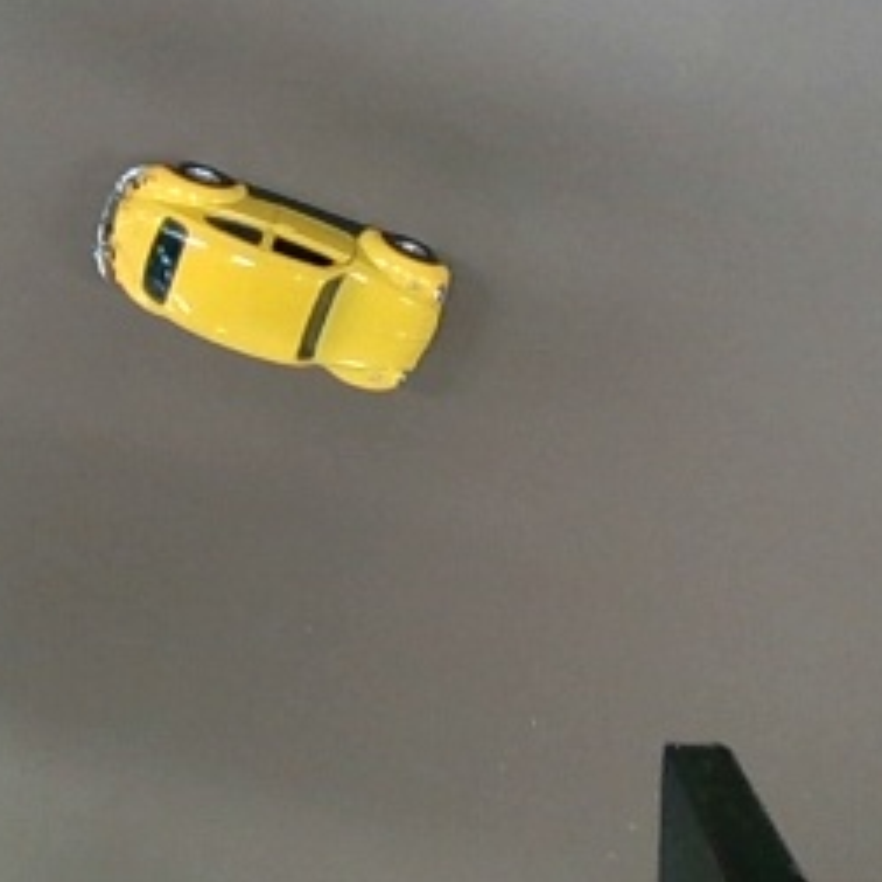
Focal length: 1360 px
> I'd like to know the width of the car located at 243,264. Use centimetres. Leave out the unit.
5.0
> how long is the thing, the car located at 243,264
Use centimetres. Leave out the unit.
10.8
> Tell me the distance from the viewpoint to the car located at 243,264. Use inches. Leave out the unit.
15.7
